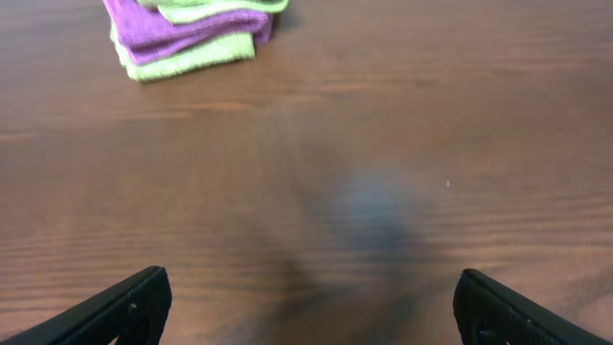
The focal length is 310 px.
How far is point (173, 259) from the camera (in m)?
0.222
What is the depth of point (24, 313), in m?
0.209
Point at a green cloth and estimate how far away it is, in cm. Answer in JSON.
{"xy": [228, 48], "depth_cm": 33.7}
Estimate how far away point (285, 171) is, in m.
0.259
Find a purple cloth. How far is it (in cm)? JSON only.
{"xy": [151, 37], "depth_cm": 31.0}
